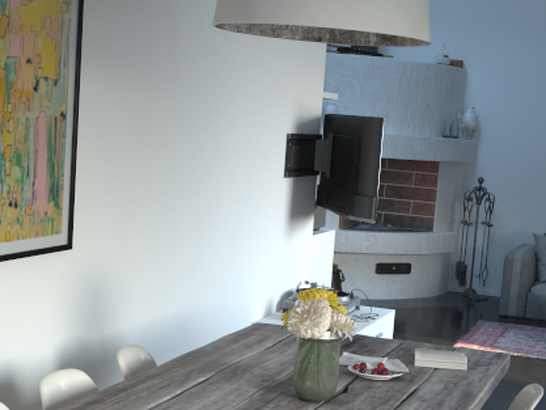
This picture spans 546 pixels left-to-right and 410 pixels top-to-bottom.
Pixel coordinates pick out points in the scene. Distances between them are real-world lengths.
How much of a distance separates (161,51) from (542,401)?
3640 millimetres

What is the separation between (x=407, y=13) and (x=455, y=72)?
8.33 m

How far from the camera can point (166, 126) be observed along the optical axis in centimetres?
531

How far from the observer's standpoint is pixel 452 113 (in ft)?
38.5

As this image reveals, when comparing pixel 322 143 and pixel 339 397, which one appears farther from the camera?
pixel 322 143

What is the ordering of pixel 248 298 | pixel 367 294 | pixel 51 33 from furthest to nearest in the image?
pixel 367 294
pixel 248 298
pixel 51 33

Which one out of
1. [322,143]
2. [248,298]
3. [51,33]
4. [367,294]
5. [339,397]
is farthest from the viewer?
[367,294]

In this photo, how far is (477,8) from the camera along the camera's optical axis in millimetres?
11945

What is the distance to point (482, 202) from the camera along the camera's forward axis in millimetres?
12023

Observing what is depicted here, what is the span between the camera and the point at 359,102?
36.4ft

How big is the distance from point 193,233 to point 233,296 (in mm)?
739

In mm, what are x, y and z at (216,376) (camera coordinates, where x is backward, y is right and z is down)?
(-4021, -195, 596)

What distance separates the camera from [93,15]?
458 centimetres

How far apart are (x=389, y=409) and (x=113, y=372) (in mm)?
1661

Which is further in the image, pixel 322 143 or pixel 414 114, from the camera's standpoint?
pixel 414 114

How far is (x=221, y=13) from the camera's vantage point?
3.61 metres

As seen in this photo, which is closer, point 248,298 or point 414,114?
point 248,298

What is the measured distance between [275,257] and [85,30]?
8.93 ft

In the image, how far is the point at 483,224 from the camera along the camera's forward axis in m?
12.0

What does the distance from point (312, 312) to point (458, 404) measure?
625 millimetres

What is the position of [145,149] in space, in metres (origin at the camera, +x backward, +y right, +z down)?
(-5.12, -0.55, -0.23)

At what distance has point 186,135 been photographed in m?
5.53

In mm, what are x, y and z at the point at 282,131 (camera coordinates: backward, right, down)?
(-6878, 58, -424)
